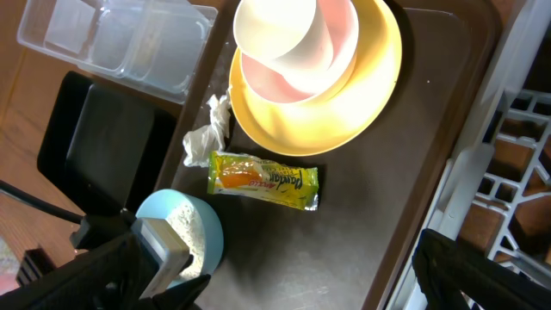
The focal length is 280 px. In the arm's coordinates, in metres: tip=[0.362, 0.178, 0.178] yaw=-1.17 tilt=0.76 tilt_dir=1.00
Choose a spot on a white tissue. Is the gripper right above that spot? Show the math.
White tissue: at (207, 129)
Going straight down, the gripper lands at: (368, 224)
Offset right in the image: about -0.175 m
Offset up in the image: about 0.103 m
Image right, in the arm's axes = (cos(yaw), sin(yaw)) = (cos(-1.17), sin(-1.17)) = (0.390, -0.921)
Image up, in the arm's axes = (-sin(yaw), cos(yaw)) = (0.921, 0.390)
Move = offset right * image right + offset up * image up = -0.175 * (0.390, -0.921) + 0.103 * (0.921, 0.390) = (0.027, 0.201) m
Target = tip + move = (0.362, 0.178) + (0.027, 0.201) = (0.389, 0.379) m
Distance to move = sqrt(0.027^2 + 0.201^2) = 0.203 m
Lined up (within 0.02 m)? 0.203 >= 0.02, so no
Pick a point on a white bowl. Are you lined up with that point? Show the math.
White bowl: at (328, 56)
Going straight down, the gripper lands at: (368, 224)
Offset right in the image: about -0.019 m
Offset up in the image: about 0.146 m
Image right, in the arm's axes = (cos(yaw), sin(yaw)) = (cos(-1.17), sin(-1.17)) = (0.390, -0.921)
Image up, in the arm's axes = (-sin(yaw), cos(yaw)) = (0.921, 0.390)
Move = offset right * image right + offset up * image up = -0.019 * (0.390, -0.921) + 0.146 * (0.921, 0.390) = (0.127, 0.074) m
Target = tip + move = (0.362, 0.178) + (0.127, 0.074) = (0.489, 0.252) m
Distance to move = sqrt(0.127^2 + 0.074^2) = 0.147 m
Lined up (within 0.02 m)? 0.147 >= 0.02, so no
